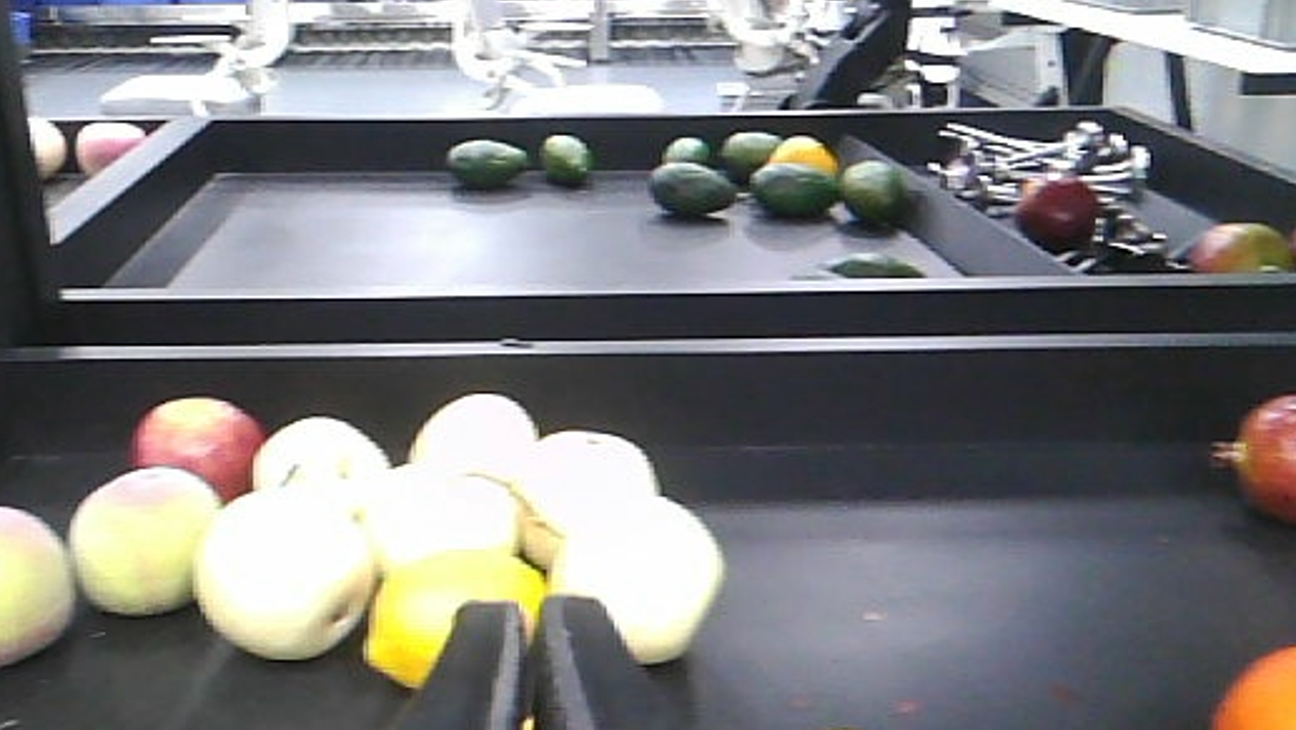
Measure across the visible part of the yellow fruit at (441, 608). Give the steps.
Physical size ≈ 8.5 cm
Edges: (367, 645), (529, 565)
Size in the image = √((529 - 367)² + (645 - 565)²) = 181 px
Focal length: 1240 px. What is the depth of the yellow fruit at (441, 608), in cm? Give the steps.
Distance from the camera = focal length · physical size / size in the image = 1240 · 8.5 / 181 = 58.2 cm
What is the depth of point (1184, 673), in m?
0.602
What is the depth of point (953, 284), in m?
0.921
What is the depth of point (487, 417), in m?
0.723
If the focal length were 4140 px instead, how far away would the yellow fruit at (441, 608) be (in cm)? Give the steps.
Distance from the camera = focal length · physical size / size in the image = 4140 · 8.5 / 181 = 194.4 cm
